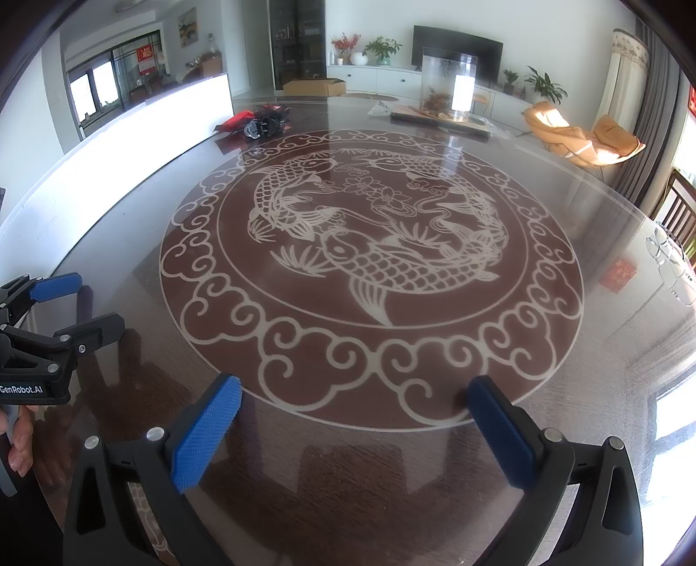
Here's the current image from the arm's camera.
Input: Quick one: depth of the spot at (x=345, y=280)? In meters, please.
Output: ~0.150 meters
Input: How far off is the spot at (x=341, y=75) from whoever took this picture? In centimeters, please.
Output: ~217.9 centimeters
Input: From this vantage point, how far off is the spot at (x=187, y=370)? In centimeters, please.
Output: ~11.6 centimeters
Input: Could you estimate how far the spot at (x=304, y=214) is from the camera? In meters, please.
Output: ~0.186 meters
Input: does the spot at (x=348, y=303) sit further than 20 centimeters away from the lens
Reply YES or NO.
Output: NO
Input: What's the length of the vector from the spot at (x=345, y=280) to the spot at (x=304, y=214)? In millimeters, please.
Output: ~70 millimeters
